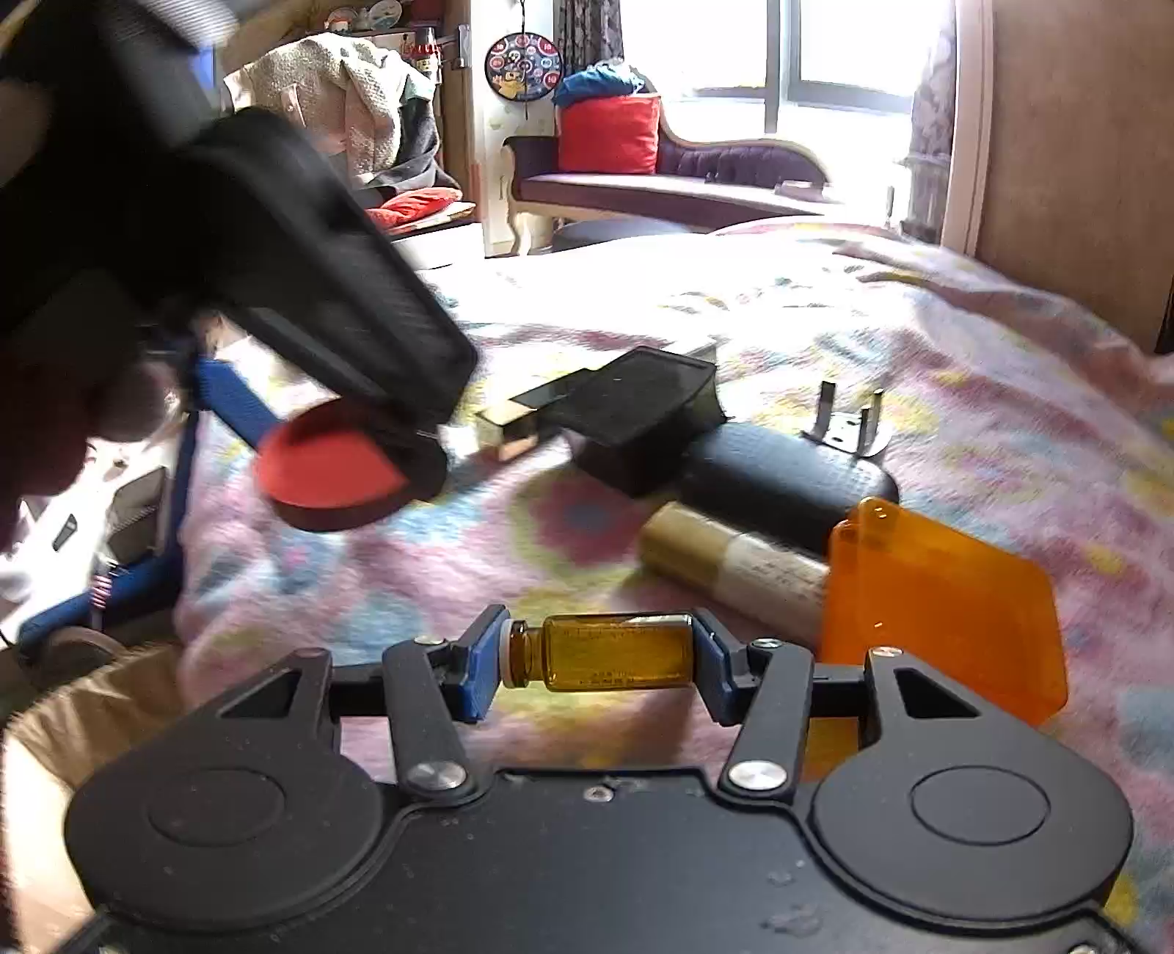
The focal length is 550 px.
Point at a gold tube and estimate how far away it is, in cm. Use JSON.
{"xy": [727, 562], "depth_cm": 17.4}
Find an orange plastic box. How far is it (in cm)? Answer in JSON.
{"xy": [947, 610], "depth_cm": 12.6}
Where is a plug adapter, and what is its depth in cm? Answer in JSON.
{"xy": [848, 430], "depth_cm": 22.0}
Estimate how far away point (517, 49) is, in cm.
183.8
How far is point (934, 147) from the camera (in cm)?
102.3
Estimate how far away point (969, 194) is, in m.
0.620
